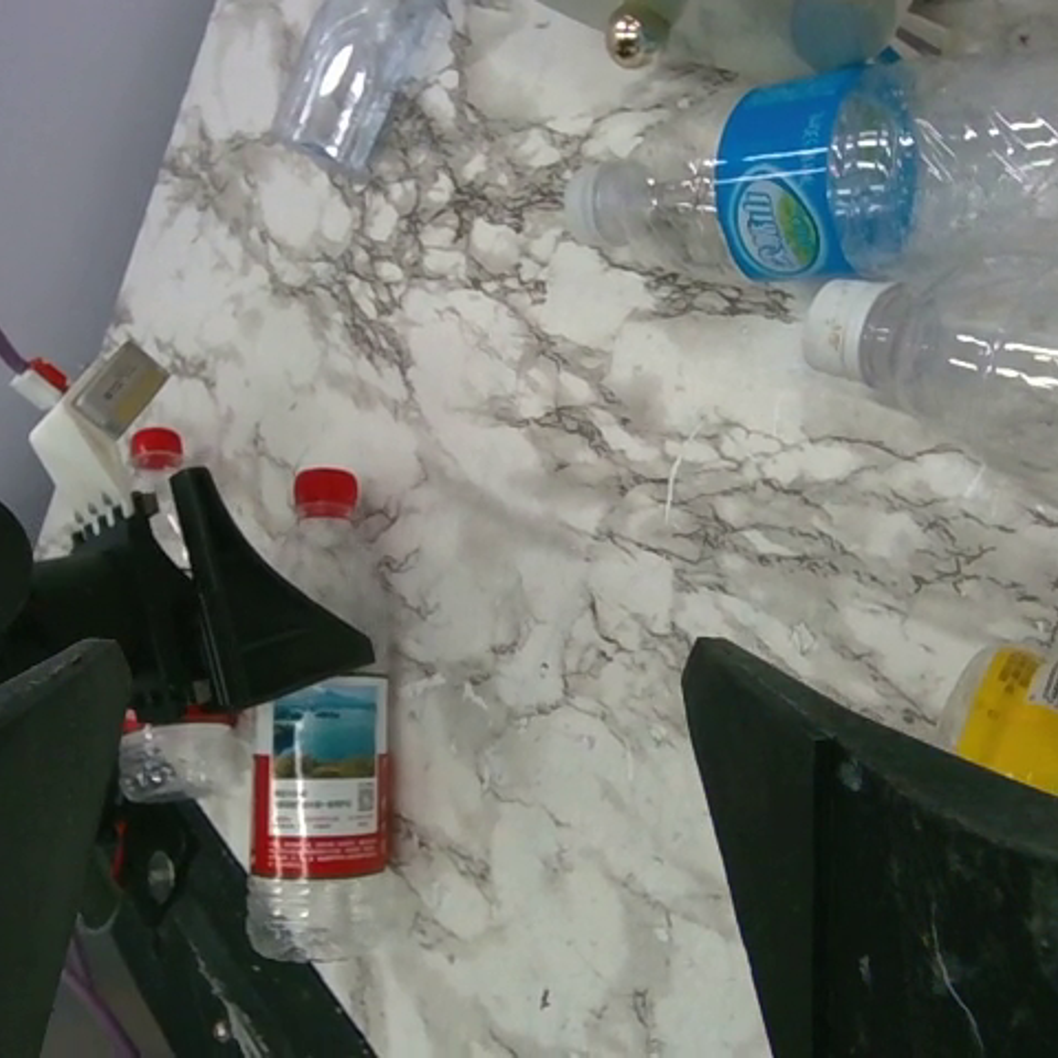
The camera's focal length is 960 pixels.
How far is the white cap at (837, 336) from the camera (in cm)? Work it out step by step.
Real size ≈ 2.8 cm
Endpoints: (827, 371), (856, 281)
Size in pixels = √((856 - 827)² + (371 - 281)²) = 95 px
Distance from the camera = focal length × real size / size in pixels = 960 × 2.8 / 95 = 28.3 cm
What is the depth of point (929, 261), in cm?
31.4
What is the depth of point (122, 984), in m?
0.614
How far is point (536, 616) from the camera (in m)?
0.417
